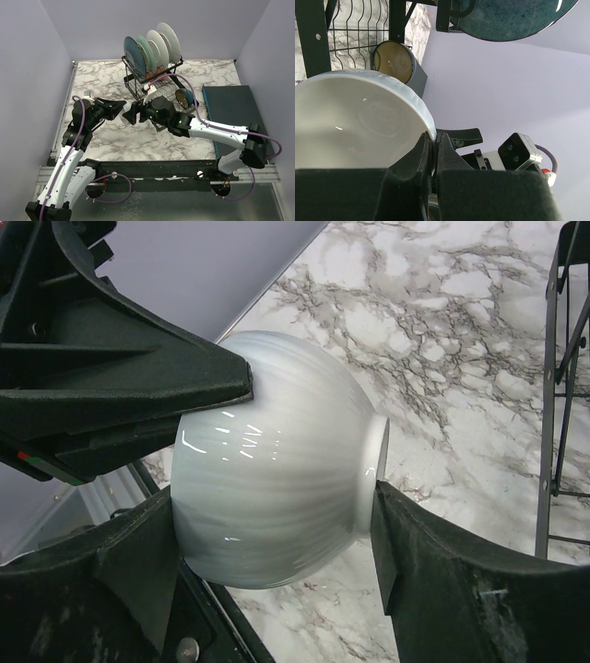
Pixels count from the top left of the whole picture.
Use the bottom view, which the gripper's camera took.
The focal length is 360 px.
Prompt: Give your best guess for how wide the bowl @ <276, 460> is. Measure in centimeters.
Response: 7.2 cm.

